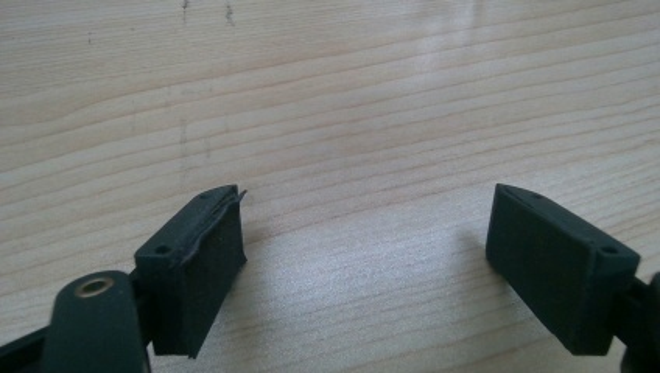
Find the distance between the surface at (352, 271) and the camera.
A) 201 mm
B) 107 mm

B

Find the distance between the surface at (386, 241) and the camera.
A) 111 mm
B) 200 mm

A

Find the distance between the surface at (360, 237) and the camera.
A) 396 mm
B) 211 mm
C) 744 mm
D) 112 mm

D

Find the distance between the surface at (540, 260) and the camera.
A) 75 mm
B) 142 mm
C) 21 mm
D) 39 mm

A

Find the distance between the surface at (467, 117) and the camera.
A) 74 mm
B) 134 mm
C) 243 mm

B

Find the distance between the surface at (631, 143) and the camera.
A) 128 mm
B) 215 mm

A

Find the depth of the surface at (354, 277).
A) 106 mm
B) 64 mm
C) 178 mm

A

